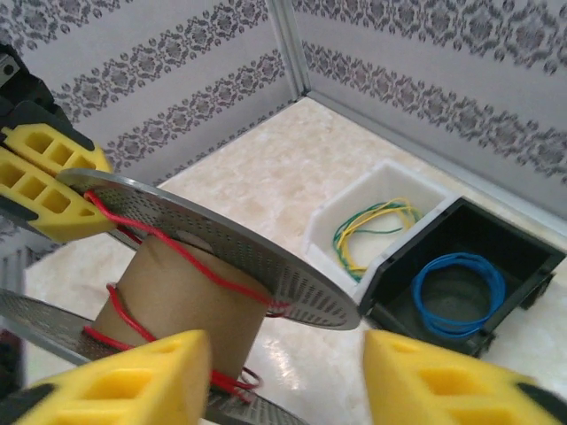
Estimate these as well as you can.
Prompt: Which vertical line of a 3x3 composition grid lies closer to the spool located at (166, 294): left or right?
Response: left

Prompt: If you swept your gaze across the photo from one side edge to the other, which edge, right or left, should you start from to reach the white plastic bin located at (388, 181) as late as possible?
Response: left

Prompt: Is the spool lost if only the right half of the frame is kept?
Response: yes

